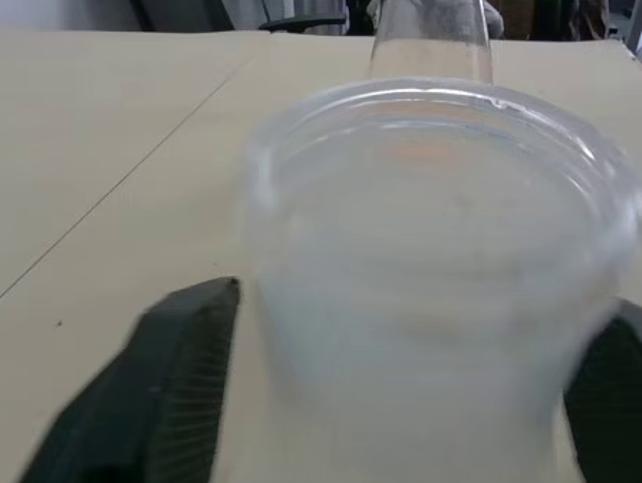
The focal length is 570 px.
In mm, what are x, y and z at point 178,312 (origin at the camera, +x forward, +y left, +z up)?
(77, 19, -10)

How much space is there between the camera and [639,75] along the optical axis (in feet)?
1.75

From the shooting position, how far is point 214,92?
0.53 m

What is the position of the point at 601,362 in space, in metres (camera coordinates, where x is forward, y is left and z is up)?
(0.077, -0.039, -0.017)

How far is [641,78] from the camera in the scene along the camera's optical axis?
52.5 centimetres

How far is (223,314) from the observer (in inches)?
3.47

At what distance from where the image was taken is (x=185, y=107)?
49.7 cm

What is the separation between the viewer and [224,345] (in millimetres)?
88

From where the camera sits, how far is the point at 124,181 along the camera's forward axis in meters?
0.37

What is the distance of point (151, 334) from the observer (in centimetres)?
7.3

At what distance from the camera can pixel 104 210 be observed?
34.0 cm
